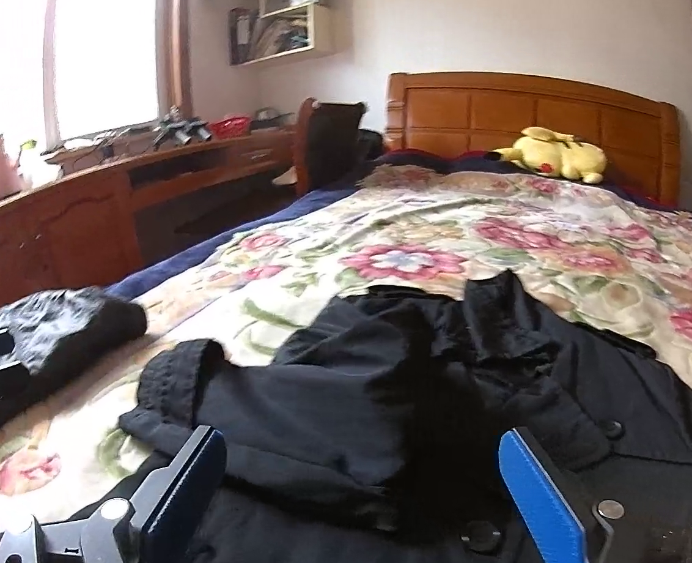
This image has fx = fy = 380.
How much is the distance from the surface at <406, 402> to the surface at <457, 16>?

1.911 metres

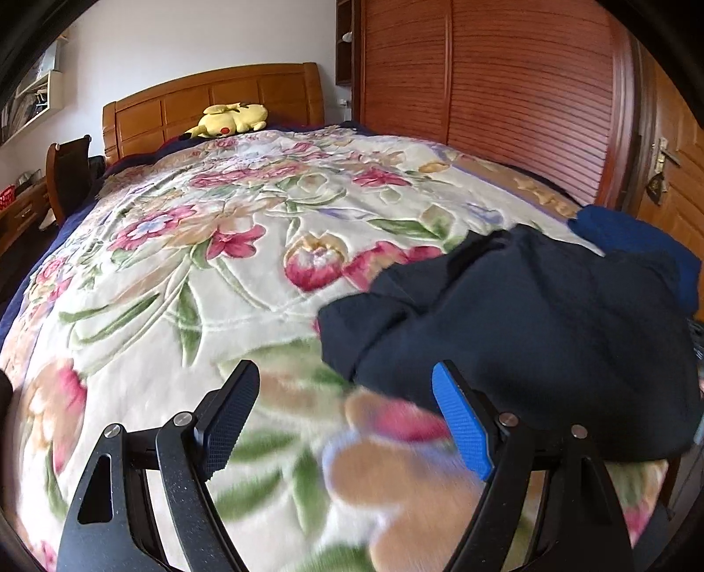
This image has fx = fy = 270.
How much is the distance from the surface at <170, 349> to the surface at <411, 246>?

0.312 metres

